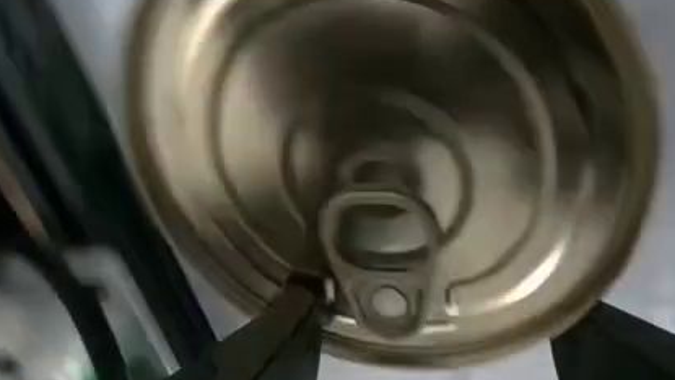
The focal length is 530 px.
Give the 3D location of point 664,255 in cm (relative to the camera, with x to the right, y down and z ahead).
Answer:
(8.2, 1.7, 12.4)

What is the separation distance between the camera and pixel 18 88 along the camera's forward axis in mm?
141

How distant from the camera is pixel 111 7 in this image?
0.135 meters

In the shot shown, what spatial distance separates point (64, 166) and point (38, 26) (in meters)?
0.035

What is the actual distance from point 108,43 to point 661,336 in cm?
13.8

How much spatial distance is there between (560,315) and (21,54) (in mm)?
140

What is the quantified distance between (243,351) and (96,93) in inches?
3.99

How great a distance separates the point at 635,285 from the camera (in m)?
0.131

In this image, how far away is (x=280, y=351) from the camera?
77mm

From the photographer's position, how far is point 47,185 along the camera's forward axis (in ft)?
0.487

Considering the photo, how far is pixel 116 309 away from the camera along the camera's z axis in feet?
0.529

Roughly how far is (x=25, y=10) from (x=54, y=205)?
0.163ft

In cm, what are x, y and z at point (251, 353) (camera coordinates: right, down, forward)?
(-1.2, 2.3, 7.5)

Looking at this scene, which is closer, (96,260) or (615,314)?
(615,314)

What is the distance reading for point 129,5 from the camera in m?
0.133

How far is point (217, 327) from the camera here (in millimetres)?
181

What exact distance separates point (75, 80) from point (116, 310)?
0.067m

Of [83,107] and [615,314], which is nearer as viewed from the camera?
[615,314]

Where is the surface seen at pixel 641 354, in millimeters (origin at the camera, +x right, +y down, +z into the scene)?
(42, 23, 68)

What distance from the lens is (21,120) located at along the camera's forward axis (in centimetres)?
14.3

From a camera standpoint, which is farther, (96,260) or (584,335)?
(96,260)
